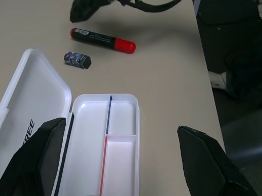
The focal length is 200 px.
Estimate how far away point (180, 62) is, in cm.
29.5
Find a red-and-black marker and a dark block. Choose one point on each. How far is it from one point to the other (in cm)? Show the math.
Red-and-black marker: at (102, 40), depth ≈ 32.9 cm
Dark block: at (77, 60), depth ≈ 31.2 cm
Offset across the image ≈ 5.5 cm
Depth offset = 32.9 - 31.2 = 1.7 cm
Straight-line distance = sqrt(offset across the image^2 + depth offset^2) = sqrt(5.5^2 + 1.7^2) = 5.8 cm
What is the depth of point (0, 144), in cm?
16.2
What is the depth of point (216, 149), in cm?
8.8
